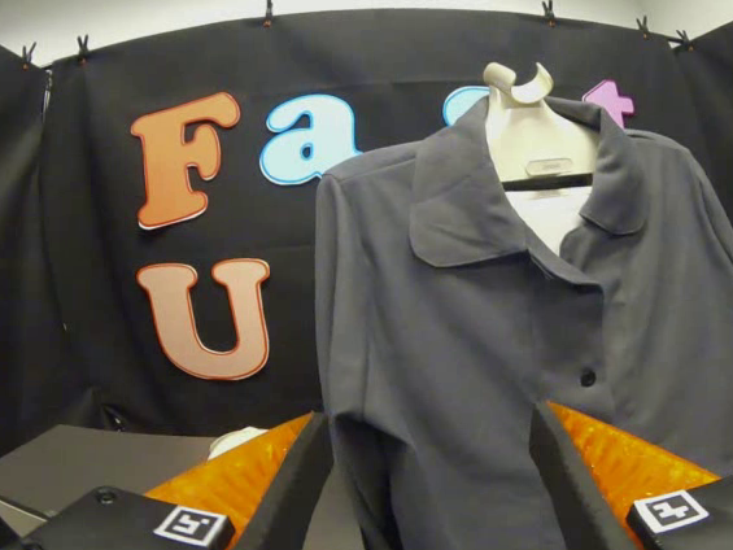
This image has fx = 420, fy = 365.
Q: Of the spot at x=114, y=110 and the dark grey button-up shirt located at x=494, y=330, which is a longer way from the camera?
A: the spot at x=114, y=110
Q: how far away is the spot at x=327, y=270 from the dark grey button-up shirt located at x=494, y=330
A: about 15.1 centimeters
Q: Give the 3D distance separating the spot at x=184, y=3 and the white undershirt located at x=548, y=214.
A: about 153.9 centimeters
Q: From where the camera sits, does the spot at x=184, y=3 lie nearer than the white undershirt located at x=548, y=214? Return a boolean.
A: false
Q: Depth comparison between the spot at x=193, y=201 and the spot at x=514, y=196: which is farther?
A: the spot at x=193, y=201
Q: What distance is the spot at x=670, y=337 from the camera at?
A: about 33.3 centimeters
